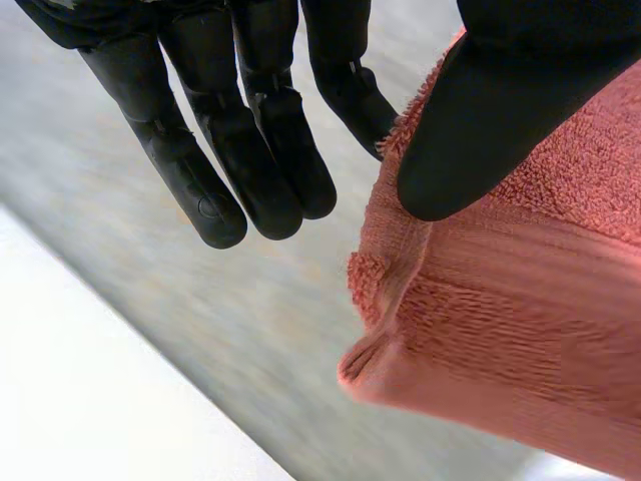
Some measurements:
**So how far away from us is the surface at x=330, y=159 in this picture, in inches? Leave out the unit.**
24.4

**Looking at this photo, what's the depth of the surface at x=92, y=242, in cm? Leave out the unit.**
66.3

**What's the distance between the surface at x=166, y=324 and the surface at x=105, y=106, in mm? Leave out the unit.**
383

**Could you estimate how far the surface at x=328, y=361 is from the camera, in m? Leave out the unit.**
0.617

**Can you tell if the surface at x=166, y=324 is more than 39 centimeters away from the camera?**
Yes

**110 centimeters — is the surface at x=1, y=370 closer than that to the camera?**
Yes

